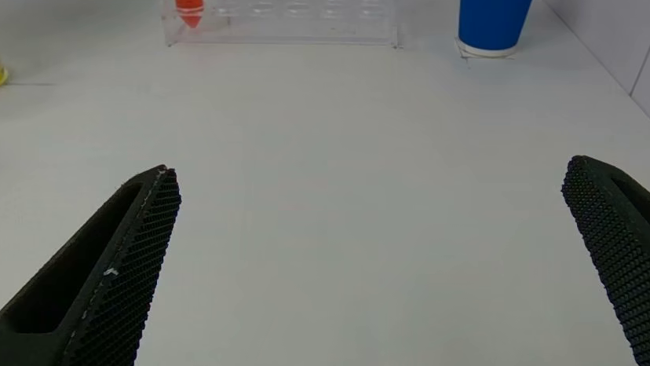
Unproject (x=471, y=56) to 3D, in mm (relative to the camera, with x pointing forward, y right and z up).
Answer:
(503, 144, 124)

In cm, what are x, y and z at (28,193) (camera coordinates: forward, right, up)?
(33.9, -19.6, -0.7)

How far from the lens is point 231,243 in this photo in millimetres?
302

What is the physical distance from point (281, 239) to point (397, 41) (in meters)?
0.299

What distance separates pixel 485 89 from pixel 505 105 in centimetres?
2.8

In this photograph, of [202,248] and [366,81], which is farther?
[366,81]

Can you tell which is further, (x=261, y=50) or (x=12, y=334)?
(x=261, y=50)

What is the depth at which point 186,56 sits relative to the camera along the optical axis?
1.649ft

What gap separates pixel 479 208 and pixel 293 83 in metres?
0.213

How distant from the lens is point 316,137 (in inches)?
15.39

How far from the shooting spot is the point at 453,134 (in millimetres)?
395

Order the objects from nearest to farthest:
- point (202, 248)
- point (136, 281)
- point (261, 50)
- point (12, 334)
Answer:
1. point (12, 334)
2. point (136, 281)
3. point (202, 248)
4. point (261, 50)

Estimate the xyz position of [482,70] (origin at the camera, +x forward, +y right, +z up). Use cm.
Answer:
(48.1, 14.8, 10.6)

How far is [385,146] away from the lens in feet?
1.251

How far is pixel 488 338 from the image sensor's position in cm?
24.8

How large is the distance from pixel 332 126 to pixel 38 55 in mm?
319

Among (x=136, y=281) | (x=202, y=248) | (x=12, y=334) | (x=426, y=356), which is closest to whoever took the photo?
(x=12, y=334)

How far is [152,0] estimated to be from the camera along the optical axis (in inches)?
24.98

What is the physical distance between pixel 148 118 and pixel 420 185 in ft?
0.736

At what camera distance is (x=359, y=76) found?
1.539 ft

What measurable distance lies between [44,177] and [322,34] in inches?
11.76

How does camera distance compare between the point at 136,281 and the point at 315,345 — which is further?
the point at 315,345

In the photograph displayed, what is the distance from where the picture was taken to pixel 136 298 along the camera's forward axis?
0.320 feet
